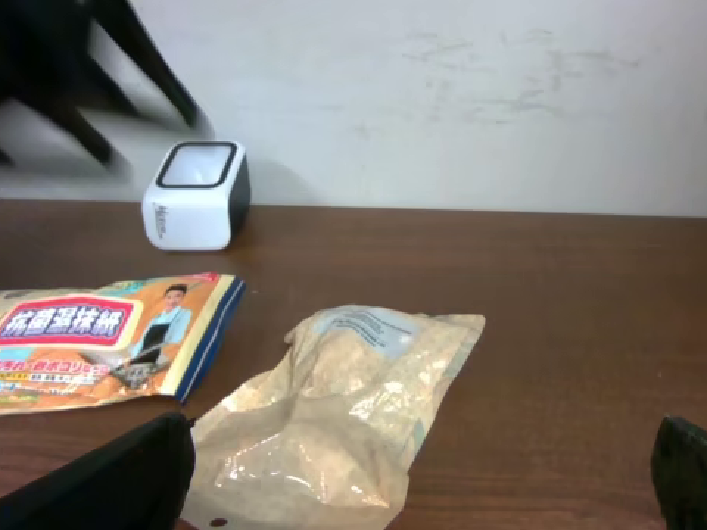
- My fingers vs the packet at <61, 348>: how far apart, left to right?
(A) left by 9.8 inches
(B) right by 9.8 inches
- A
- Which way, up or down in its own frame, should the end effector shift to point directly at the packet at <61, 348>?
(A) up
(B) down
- B
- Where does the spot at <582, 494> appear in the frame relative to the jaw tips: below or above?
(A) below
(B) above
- A
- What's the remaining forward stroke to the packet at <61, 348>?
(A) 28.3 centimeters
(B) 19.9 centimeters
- B
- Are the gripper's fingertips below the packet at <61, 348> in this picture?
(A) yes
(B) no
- A
